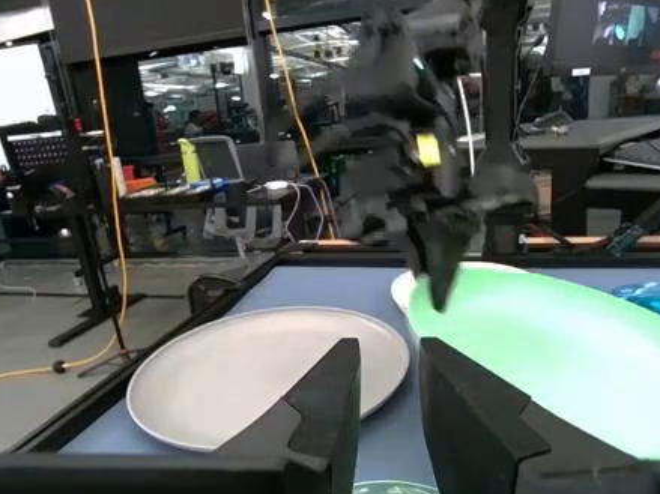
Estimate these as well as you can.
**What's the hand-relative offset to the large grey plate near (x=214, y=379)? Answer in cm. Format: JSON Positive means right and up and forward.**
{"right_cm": -13.3, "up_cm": -20.0, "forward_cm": 30.5}

